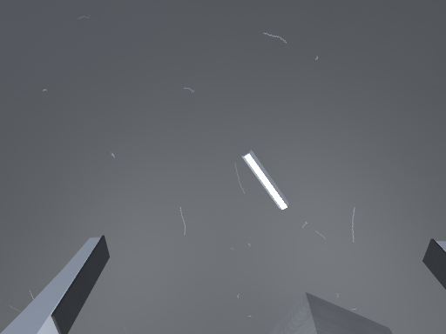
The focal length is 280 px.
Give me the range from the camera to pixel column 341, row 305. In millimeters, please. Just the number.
177

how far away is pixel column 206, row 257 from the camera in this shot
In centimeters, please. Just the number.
16.7

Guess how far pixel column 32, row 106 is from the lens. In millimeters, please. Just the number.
135

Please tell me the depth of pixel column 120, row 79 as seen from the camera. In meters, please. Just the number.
0.128

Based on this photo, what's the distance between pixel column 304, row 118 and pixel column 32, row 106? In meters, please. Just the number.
0.130

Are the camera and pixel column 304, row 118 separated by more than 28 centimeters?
no

